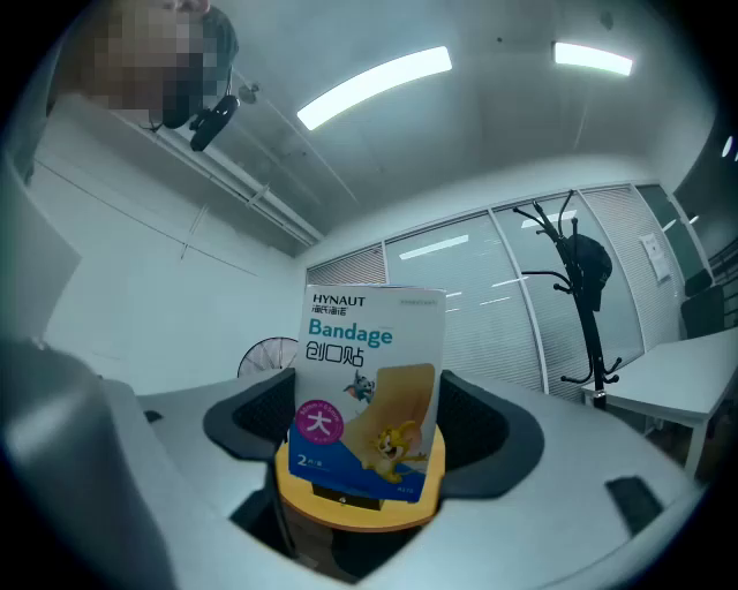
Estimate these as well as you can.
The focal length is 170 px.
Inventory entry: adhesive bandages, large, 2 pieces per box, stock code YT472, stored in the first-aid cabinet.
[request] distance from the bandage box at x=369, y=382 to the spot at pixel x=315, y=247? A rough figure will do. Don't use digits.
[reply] Two hundred forty-three centimetres.
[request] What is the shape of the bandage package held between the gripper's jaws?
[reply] The package is rectangular.
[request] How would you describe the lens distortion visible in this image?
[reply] Strong, fisheye-style curvature
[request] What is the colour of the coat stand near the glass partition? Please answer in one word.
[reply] Black
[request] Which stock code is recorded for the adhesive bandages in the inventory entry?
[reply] The recorded stock code is YT472.
